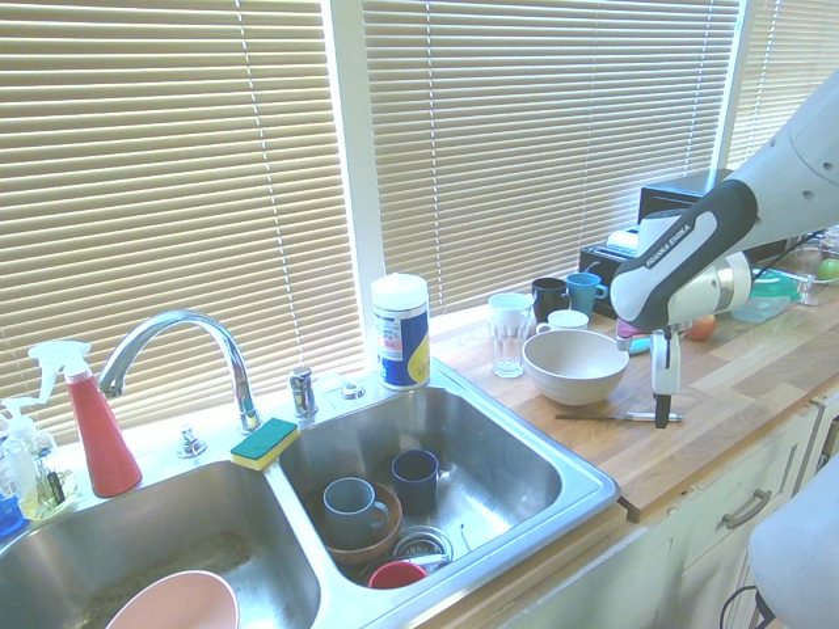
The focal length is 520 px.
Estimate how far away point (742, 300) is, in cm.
66.7
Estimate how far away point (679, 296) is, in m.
0.643
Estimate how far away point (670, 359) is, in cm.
74.4
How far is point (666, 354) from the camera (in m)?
0.733
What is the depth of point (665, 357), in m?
0.736
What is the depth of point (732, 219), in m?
0.509
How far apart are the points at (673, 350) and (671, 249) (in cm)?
21.7
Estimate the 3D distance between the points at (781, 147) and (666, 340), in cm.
32.5
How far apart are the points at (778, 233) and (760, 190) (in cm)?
4.7
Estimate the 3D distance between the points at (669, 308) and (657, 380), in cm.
15.9
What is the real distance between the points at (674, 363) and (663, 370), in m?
0.017
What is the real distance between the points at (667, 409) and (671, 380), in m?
0.093
